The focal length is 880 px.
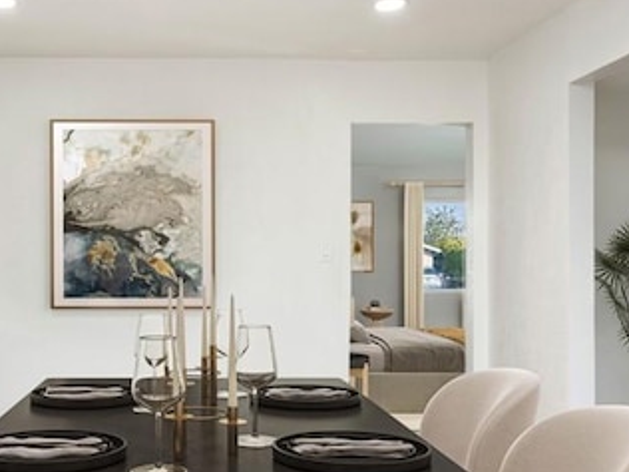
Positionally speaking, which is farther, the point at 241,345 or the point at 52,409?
the point at 52,409

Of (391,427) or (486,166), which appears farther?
(486,166)

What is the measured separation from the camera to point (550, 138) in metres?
5.06

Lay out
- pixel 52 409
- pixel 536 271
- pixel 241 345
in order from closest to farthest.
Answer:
pixel 241 345
pixel 52 409
pixel 536 271

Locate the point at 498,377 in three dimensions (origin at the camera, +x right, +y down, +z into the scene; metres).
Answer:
(0.50, 0.39, 2.54)

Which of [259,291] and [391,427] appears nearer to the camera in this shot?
[391,427]

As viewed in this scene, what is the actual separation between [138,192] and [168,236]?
0.34m

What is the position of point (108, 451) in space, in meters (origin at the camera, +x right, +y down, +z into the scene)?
(-0.40, 0.42, 1.67)

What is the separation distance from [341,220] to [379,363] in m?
1.76

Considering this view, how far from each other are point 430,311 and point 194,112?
6088mm

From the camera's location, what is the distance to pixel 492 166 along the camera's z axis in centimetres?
600

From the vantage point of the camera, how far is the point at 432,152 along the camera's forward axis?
10.3m

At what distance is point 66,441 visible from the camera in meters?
1.76

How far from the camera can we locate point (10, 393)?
18.3 ft

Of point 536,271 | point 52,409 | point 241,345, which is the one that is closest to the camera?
point 241,345

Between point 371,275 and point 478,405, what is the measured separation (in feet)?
28.3

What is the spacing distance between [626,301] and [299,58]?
2.54 m

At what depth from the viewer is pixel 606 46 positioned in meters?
4.42

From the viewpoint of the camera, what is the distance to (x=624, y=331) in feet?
19.1

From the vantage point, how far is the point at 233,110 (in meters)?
5.82

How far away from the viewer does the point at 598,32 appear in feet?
14.8

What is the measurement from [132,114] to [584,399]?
3180mm

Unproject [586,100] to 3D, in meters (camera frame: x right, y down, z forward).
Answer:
(1.39, -0.70, 4.84)
